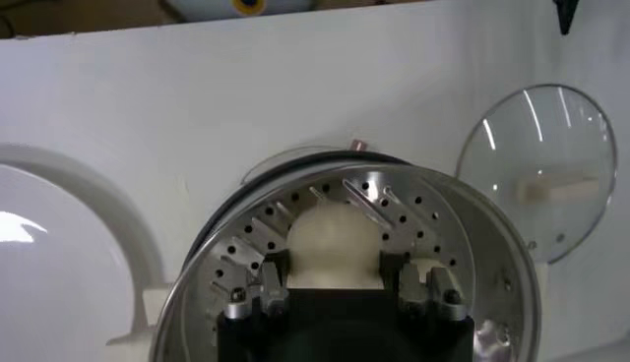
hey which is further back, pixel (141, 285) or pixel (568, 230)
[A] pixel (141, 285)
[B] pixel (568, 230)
B
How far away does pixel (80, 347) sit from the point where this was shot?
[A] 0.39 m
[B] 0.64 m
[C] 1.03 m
A
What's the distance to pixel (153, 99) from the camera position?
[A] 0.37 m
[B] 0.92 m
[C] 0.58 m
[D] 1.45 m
A
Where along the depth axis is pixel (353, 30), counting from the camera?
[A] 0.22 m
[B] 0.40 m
B
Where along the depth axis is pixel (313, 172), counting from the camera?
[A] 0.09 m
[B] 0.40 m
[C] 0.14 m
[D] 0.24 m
D
